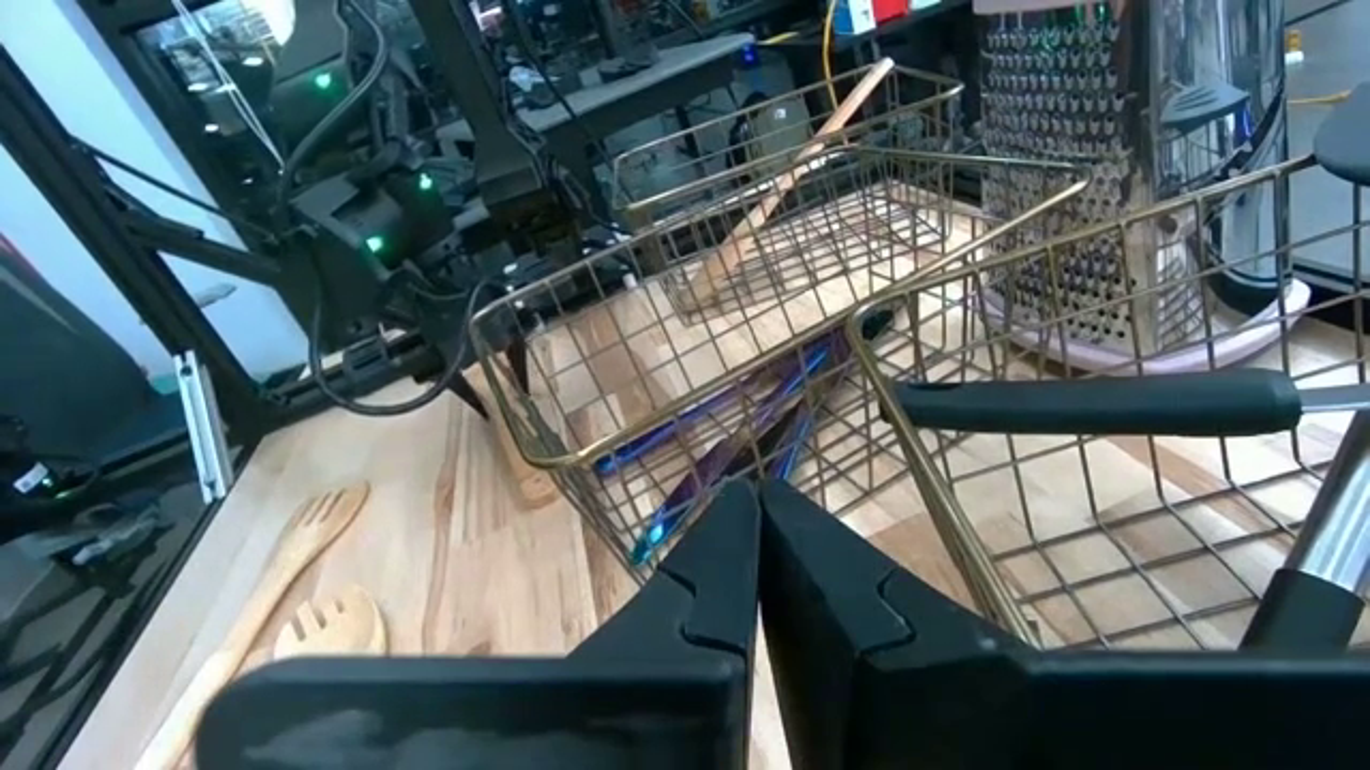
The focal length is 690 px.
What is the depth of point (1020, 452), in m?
0.350
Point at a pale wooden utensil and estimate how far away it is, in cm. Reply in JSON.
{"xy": [326, 514], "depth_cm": 52.9}
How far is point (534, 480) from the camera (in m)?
0.477
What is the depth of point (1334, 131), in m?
0.248
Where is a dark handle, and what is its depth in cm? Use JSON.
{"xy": [1238, 403], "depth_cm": 19.6}
